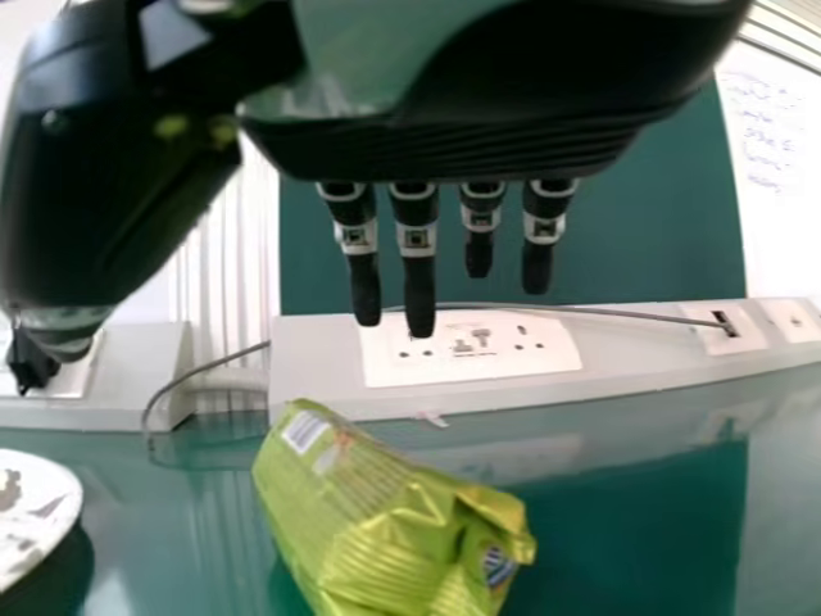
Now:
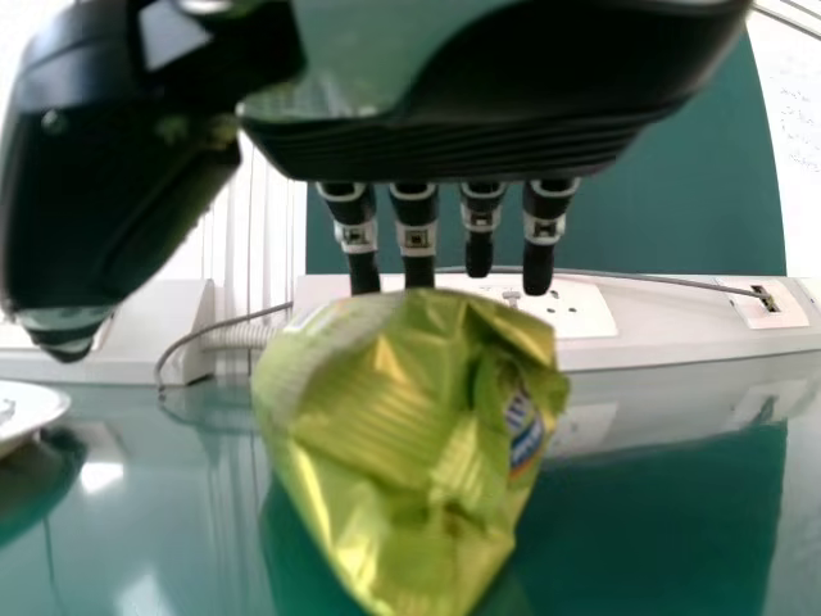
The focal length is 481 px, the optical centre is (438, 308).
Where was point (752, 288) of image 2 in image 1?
[713, 314]
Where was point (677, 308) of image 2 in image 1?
[639, 338]
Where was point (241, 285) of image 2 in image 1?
[218, 325]
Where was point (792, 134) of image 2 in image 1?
[753, 156]
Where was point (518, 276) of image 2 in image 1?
[487, 312]
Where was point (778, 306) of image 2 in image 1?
[737, 330]
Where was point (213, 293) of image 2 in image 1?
[191, 335]
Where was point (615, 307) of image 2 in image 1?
[579, 340]
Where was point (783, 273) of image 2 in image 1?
[744, 295]
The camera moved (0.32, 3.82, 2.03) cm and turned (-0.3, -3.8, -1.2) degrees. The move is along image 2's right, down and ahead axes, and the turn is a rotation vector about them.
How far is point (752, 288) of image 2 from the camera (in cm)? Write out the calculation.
Match in image 1: (713, 314)
Lens distortion: too large to triangulate
Depth by eye ≈ 54.0 cm
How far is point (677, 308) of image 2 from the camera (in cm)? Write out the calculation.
Match in image 1: (639, 338)
Lens distortion: too large to triangulate
Depth by eye ≈ 50.7 cm
